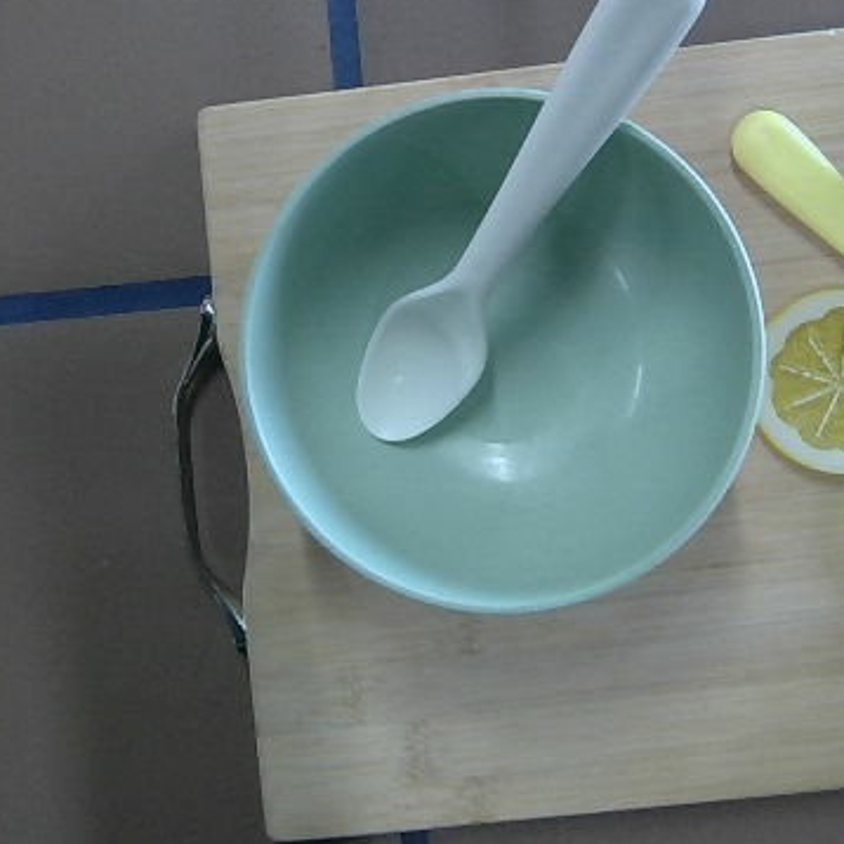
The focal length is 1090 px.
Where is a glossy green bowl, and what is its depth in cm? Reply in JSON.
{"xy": [595, 446], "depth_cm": 32.0}
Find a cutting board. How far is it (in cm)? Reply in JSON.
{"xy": [732, 675], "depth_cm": 34.4}
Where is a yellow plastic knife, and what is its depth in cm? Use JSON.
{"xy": [779, 156], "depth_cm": 35.1}
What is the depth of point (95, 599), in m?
0.367
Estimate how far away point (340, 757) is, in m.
0.347
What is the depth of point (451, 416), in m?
0.329
